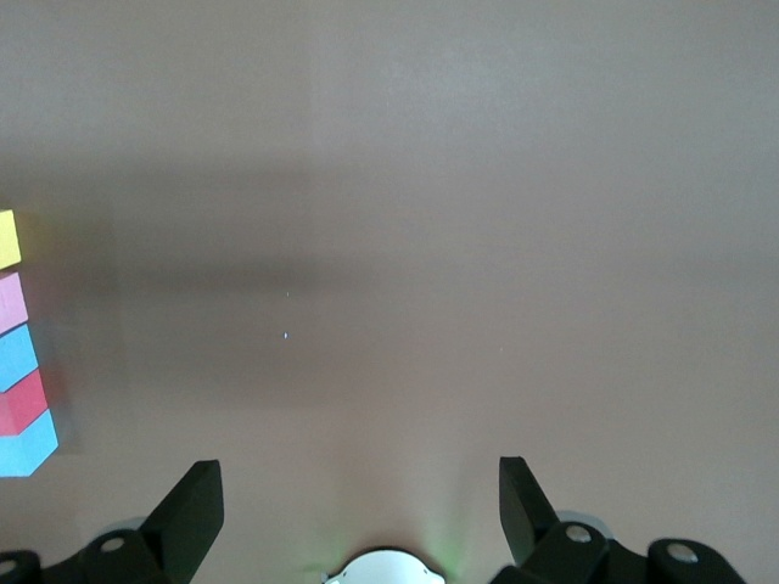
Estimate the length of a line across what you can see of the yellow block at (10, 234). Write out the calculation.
Physical span ≈ 6.2 cm
Edge pixels: (10, 211), (10, 265)
Span in pixels = 265 − 211 = 54 px
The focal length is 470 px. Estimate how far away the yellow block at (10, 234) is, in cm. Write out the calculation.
Depth = focal length × physical span / span in pixels = 470 × 6.2 / 54 = 54.0 cm
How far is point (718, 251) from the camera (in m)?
0.582
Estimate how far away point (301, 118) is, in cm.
51.0
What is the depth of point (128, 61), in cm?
48.2
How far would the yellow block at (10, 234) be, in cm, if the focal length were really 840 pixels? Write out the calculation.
Depth = focal length × physical span / span in pixels = 840 × 6.2 / 54 = 96.4 cm
